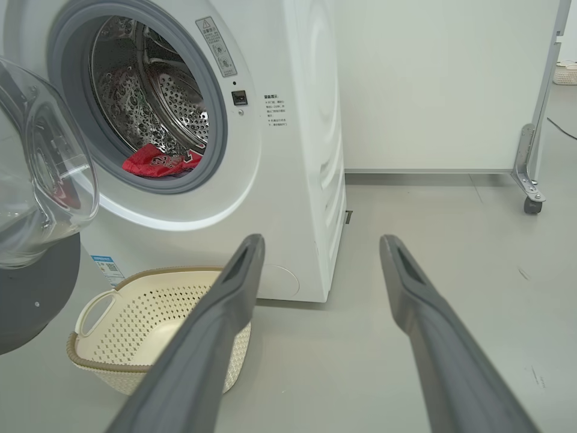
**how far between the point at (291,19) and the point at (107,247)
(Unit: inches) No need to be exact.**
My estimate is 25 in.

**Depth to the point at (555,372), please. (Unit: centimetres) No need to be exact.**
The camera is 45 cm from the point at (555,372).

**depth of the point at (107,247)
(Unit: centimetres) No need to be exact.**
The point at (107,247) sits about 72 cm away.

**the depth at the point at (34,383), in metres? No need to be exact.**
Depth: 0.61 m.

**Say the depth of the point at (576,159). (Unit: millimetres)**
Looks like 1101 mm.

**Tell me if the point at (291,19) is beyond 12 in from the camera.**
yes

